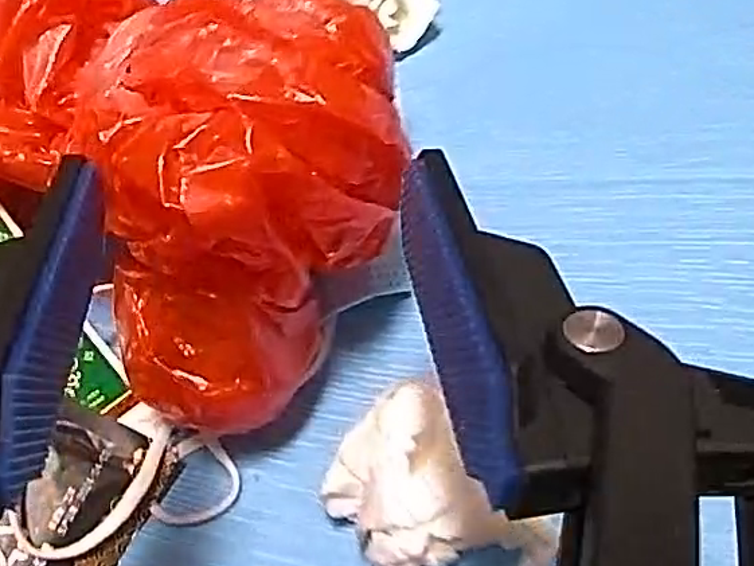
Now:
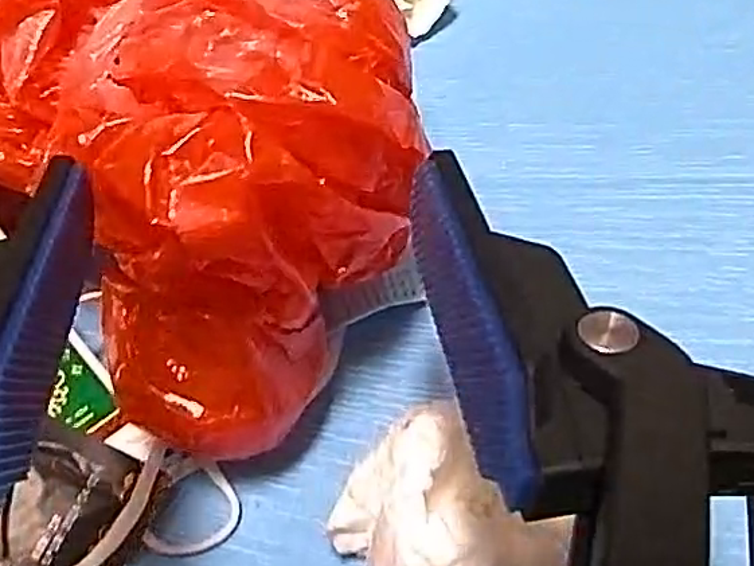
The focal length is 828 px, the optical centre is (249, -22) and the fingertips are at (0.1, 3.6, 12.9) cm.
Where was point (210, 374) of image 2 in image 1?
[214, 349]
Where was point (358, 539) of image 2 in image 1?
[348, 504]
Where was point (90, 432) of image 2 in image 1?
[103, 411]
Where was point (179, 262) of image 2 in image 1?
[188, 244]
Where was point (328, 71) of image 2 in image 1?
[318, 77]
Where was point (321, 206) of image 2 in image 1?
[313, 195]
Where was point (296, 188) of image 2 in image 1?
[291, 178]
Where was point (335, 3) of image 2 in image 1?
[324, 17]
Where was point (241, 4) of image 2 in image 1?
[240, 18]
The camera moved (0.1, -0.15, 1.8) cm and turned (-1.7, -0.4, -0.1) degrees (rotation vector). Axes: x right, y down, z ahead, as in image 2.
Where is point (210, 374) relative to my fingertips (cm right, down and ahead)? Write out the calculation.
In image 1: (214, 349)
Lens distortion: large, but it mostly cancels out here
Without the rotation = (214, 349) rotated by (1.7, 0.4, 0.1) degrees = (220, 320)
Disparity in y = 320 - 374 = -54 px
Pixels from centre = 320 - (-22) = 342 px
Depth = (focal length * move down - pixels from centre * move ahead) / disparity = (828 * (-0.15) - 342 * 1.8) / (-54) = (-124.2 - 615.6) / (-54) = -739.8 / (-54) = 13.7 cm
Right of the camera ~ -0.7 cm
Down from the camera ~ 7.1 cm
From the fingertips = (right, down, depth) - fingertips = (-0.7, 7.1, 13.7) - (0.1, 3.6, 12.9) = (-0.8, 3.5, 0.8) cm
Would closing now pinch that exact spot? no
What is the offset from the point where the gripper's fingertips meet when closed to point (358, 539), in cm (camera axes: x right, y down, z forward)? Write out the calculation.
In image 1: (348, 504)
Lens distortion: too large to triangulate
Depth by eye ~ 12.6 cm
Right of the camera ~ 2.0 cm
Down from the camera ~ 10.4 cm
From the fingertips = (right, down, depth) - fingertips = (2.0, 10.4, 12.6) - (0.1, 3.6, 12.9) = (1.9, 6.8, -0.3) cm
Would closing now pinch that exact spot? no
